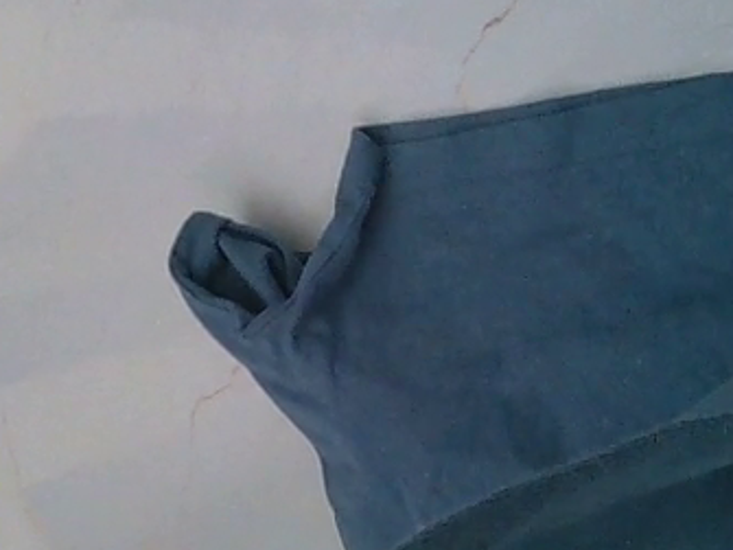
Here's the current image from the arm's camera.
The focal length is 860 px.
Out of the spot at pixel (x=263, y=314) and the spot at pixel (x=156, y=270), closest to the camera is the spot at pixel (x=263, y=314).
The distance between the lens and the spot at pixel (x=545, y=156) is 315 mm.
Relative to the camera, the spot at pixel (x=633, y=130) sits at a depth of 295 mm.
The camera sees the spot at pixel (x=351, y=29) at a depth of 359 mm.
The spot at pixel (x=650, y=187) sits 293 mm from the camera.
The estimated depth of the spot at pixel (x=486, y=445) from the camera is 340 mm.
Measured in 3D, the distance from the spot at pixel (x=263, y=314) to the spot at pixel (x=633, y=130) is 168 mm.
